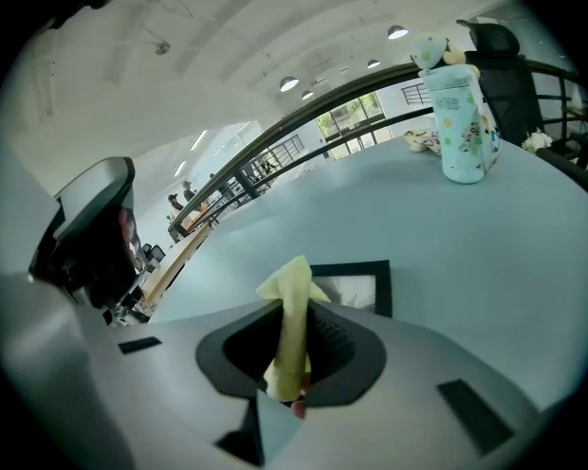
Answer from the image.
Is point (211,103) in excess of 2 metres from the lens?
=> yes
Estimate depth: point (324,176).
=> around 0.433 metres
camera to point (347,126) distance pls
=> around 5.293 metres
